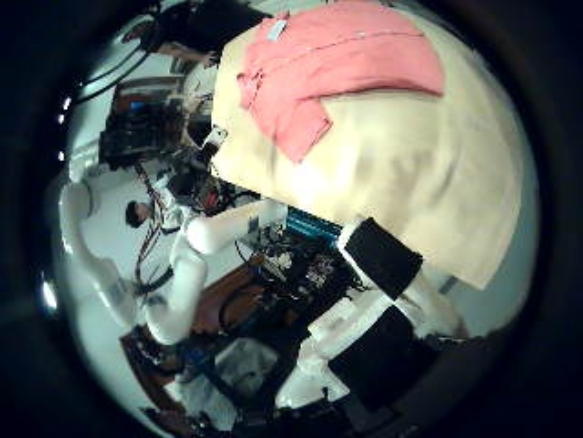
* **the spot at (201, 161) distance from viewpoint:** 20.1 cm
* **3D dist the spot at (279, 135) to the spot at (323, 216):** 26.5 cm
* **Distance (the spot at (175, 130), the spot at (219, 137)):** 7.4 cm
